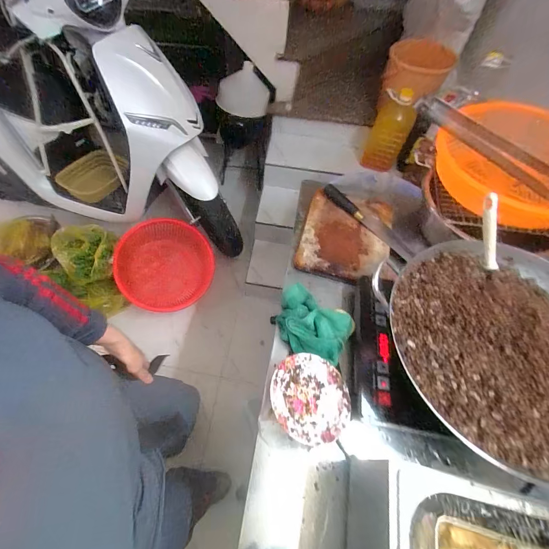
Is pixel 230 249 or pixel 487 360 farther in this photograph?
pixel 230 249

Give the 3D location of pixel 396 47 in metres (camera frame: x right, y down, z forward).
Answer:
(0.448, -0.852, 1.167)

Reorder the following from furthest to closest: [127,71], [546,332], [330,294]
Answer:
[127,71]
[330,294]
[546,332]

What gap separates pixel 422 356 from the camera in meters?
0.52

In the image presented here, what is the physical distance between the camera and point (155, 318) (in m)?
1.33

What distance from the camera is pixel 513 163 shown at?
70.5 centimetres

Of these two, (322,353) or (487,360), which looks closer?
(487,360)

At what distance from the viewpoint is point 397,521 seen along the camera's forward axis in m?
0.39

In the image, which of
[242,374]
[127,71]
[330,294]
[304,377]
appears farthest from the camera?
[242,374]

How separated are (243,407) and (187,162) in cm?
96.1

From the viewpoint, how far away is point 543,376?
465 millimetres

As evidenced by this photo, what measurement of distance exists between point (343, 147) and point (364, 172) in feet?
0.49

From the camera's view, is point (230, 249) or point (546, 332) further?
point (230, 249)

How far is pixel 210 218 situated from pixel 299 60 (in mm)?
745

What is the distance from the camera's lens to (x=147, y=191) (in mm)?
1300

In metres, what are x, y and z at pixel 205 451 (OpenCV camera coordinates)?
(-0.259, 0.633, 1.130)

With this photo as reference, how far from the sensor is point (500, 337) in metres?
0.49

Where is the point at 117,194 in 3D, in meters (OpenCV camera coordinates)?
(-0.672, -0.340, 1.234)

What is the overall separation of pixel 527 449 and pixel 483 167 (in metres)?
0.54

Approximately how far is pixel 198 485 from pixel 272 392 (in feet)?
2.55

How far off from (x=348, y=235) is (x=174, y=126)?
2.315 ft

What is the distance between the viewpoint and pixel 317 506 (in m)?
0.53

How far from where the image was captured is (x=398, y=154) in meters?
1.29
